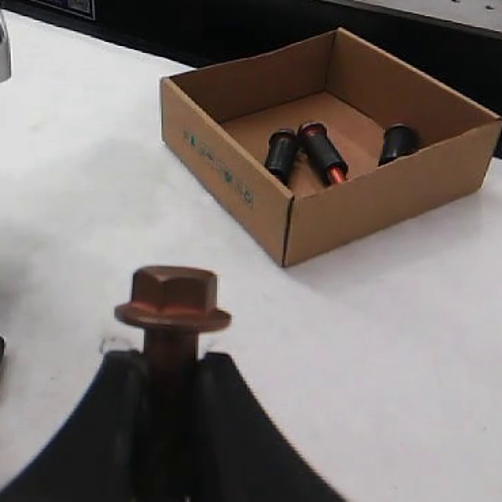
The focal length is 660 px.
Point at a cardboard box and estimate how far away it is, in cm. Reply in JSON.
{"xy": [335, 80], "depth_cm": 48.7}
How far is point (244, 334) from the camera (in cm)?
33.0
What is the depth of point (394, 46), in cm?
49.5
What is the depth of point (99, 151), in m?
0.459
